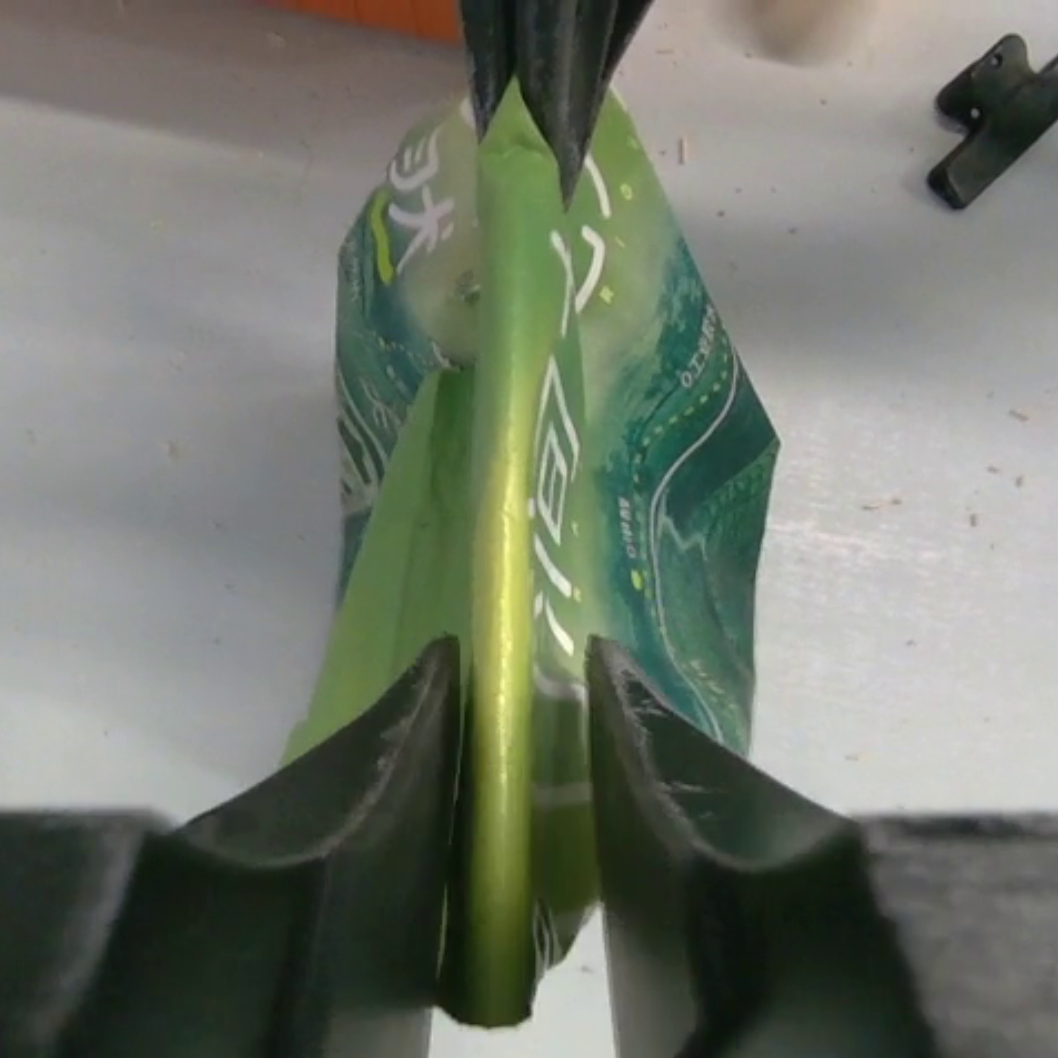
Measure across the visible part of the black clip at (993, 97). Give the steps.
True size ≈ 4.3 cm
Edges: (966, 70), (1034, 140)
Size in pixels = √((1034 − 966)² + (140 − 70)²) = 98 px
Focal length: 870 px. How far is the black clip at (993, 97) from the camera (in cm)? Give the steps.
Depth = focal length × true size / size in pixels = 870 × 4.3 / 98 = 38.2 cm
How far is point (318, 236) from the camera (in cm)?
36.9
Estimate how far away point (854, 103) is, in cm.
38.5
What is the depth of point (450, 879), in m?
0.12
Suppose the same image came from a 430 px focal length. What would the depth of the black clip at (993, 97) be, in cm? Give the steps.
Depth = focal length × true size / size in pixels = 430 × 4.3 / 98 = 18.9 cm
